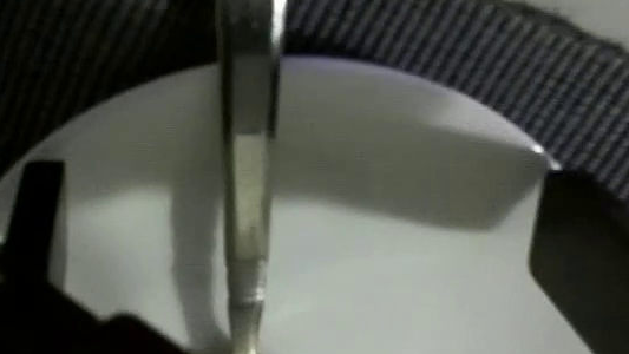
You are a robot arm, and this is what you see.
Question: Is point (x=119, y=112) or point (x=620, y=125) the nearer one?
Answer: Looks like point (x=119, y=112).

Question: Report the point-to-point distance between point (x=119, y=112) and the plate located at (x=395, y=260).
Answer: Close to 6.4 cm.

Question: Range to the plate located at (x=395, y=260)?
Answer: Estimated at 18.1 cm.

